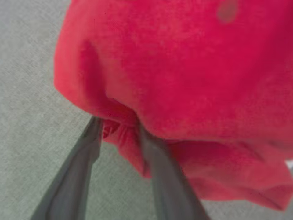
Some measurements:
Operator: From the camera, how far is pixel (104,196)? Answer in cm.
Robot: 11.2cm
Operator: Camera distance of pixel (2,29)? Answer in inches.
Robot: 5.1in
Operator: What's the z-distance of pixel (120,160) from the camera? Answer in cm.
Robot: 11.5cm
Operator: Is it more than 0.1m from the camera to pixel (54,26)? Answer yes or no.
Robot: Yes
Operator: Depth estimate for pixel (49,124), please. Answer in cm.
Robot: 11.6cm
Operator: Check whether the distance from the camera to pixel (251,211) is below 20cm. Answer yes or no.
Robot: Yes
